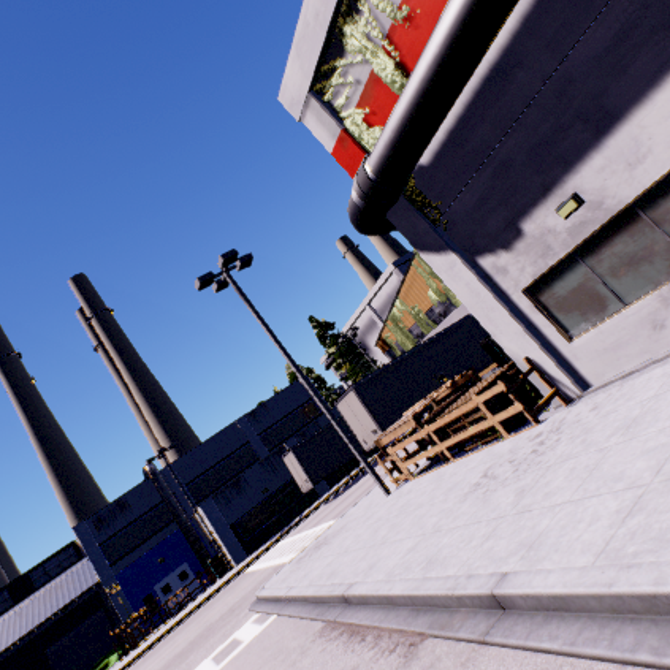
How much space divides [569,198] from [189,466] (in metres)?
43.6

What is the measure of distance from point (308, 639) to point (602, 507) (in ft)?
22.4

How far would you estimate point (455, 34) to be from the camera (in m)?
8.34

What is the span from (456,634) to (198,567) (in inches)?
1683

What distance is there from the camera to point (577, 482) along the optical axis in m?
6.98

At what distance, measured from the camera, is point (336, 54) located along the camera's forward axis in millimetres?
12067

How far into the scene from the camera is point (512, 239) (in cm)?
1107

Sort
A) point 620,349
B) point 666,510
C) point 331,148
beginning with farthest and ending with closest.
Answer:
1. point 331,148
2. point 620,349
3. point 666,510

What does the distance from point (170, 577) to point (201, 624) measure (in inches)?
849

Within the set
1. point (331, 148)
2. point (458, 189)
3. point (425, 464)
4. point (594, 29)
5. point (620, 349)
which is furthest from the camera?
point (425, 464)

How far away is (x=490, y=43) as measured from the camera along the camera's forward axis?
8.57m

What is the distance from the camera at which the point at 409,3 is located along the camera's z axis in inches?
394

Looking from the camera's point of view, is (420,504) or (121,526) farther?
(121,526)

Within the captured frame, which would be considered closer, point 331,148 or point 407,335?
point 331,148

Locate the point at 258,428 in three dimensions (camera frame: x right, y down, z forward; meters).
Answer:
(-7.58, 8.94, 50.19)

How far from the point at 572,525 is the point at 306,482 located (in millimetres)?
29789

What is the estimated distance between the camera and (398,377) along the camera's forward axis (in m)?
25.0

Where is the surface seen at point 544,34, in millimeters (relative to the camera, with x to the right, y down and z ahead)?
(3577, -5196, 8525)

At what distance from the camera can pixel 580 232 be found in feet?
32.4

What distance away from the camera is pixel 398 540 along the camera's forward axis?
35.6ft

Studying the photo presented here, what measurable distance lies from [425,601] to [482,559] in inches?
42.2

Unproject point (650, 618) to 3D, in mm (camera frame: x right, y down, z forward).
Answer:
(2368, 2119, 4188)

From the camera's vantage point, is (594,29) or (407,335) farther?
(407,335)
